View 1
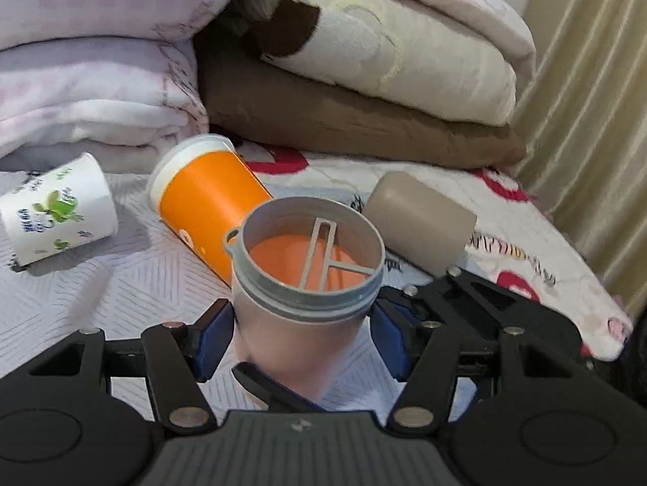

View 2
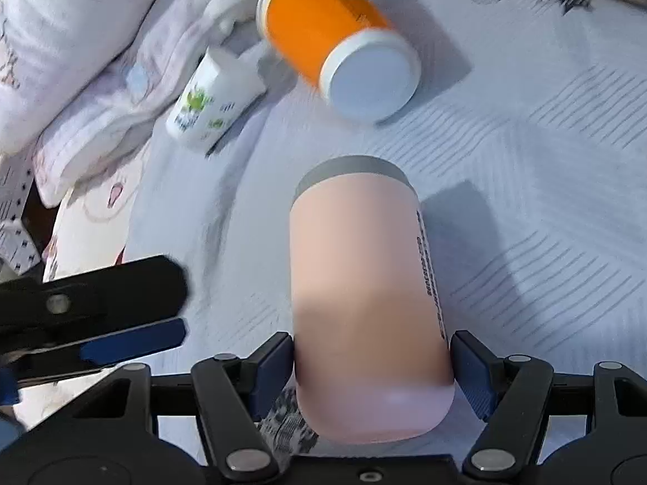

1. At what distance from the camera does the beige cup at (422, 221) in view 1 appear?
14.2 inches
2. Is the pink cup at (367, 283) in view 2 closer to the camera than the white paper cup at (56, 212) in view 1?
yes
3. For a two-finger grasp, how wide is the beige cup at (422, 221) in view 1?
3.1 inches
